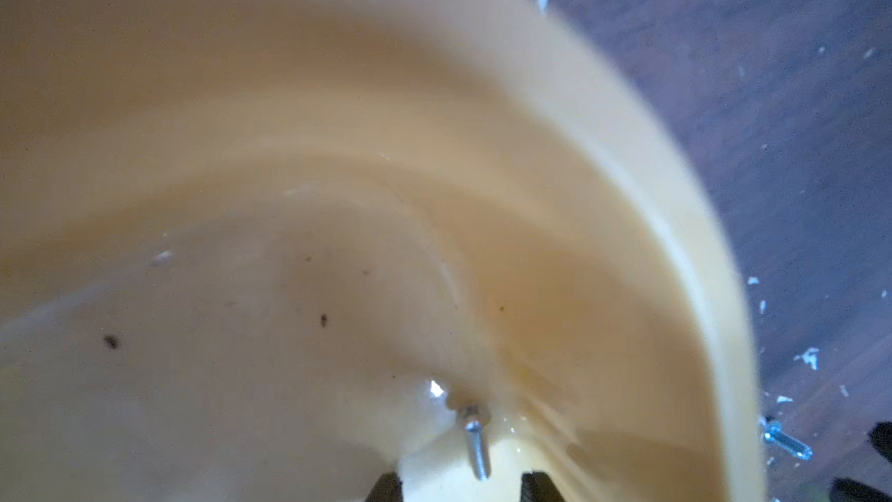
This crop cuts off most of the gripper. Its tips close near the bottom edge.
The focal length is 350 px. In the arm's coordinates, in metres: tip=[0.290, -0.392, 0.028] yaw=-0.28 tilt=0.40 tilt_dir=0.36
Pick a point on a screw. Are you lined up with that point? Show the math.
Screw: at (775, 436)
Going straight down, the gripper lands at: (446, 465)
Gap right in the picture ≈ 0.146 m
Gap up in the picture ≈ -0.020 m (measured in the arm's xy plane; from this camera angle, the point appears above the landing spot)
Picture right, in the arm's axes = (cos(yaw), sin(yaw)) = (cos(-0.28), sin(-0.28)) = (0.961, -0.276)
Picture up, in the arm's axes = (-sin(yaw), cos(yaw)) = (0.276, 0.961)
Move = gap right · picture right + gap up · picture up = 0.146 · (0.961, -0.276) + (-0.020) · (0.276, 0.961) = (0.135, -0.060) m
Goal = tip + move = (0.290, -0.392) + (0.135, -0.060) = (0.425, -0.452) m
Distance to move = √(0.135² + (-0.060)²) = 0.148 m
Lined up (within 0.02 m)? 0.148 ≥ 0.02, so no
